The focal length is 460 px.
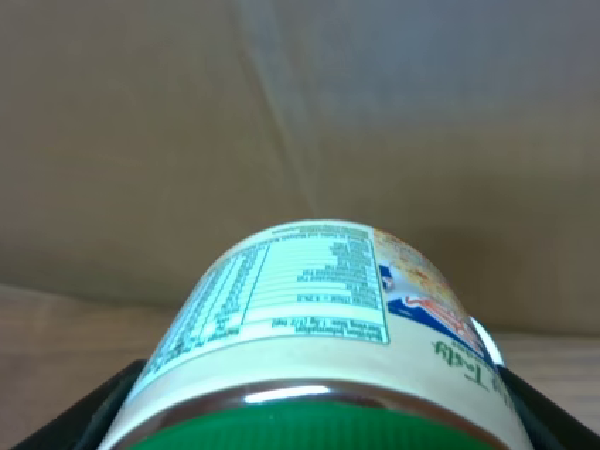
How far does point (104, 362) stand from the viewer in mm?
298

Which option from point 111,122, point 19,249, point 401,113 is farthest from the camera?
point 19,249

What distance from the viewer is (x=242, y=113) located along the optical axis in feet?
0.616

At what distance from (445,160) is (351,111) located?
0.041m

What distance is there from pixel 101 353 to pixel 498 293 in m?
0.247

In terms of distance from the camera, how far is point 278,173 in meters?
0.205

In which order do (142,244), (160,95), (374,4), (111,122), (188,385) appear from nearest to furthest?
(188,385), (374,4), (160,95), (111,122), (142,244)

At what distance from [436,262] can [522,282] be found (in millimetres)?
39

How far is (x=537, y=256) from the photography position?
0.192 m

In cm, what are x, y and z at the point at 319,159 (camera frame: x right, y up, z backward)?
(0.8, 2.7, -19.2)

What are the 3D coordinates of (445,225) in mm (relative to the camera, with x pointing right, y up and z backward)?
(63, 0, -197)

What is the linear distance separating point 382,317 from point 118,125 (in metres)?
0.183

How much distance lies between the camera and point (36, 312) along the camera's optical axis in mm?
361

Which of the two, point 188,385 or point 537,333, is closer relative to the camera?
point 188,385

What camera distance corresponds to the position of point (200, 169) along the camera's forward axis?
21.9cm

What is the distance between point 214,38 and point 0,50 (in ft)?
0.352

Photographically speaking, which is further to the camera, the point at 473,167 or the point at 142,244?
the point at 142,244

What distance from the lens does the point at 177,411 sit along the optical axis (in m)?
0.063

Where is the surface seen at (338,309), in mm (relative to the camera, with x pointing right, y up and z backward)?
(6, -14, -74)

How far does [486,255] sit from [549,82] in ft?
0.277

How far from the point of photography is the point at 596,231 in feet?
0.569

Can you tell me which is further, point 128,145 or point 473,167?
point 128,145

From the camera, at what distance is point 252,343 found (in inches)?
2.73
